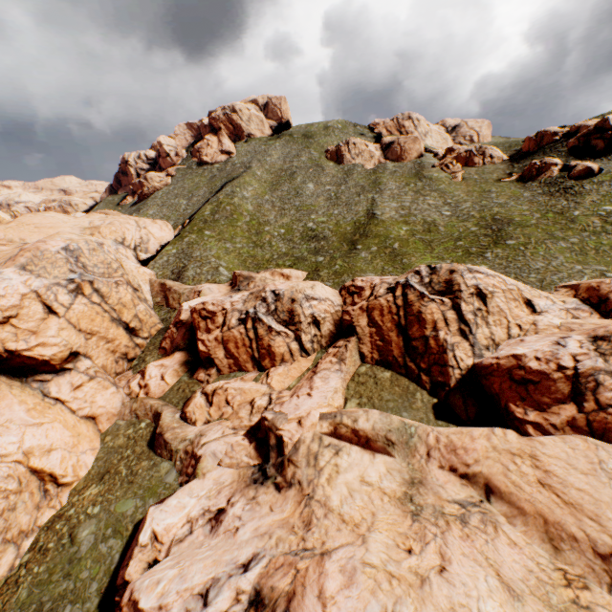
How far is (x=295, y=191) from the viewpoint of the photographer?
72188 mm

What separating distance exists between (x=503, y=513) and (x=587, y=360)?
1135 centimetres

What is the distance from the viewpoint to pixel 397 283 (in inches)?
1220

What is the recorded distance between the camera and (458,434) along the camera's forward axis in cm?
2095

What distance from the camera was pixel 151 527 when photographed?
18812 millimetres

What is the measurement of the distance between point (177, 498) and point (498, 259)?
139ft

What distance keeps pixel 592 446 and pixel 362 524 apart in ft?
46.0

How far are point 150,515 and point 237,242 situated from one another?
153 feet

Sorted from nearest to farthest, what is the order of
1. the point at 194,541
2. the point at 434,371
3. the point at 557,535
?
the point at 557,535, the point at 194,541, the point at 434,371

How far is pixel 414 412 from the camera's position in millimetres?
24094

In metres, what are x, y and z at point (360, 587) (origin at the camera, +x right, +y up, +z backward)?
(2.11, -10.79, -11.73)

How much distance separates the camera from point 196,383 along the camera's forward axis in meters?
32.9

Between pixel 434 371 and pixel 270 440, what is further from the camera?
pixel 434 371

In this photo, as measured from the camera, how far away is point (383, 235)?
50.3 m

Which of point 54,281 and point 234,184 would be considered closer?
point 54,281

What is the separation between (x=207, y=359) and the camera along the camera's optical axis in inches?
1315

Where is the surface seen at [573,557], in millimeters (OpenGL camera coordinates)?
(12269, -11567, -14047)

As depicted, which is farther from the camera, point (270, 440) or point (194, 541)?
point (270, 440)

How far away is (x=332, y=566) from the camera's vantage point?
41.6 ft

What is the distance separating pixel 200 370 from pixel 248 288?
14.0 meters

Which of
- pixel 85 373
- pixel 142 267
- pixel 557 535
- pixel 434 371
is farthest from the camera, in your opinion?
pixel 142 267

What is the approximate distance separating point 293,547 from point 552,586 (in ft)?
36.9

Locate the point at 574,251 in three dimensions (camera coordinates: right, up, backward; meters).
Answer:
(32.08, 6.46, -36.59)
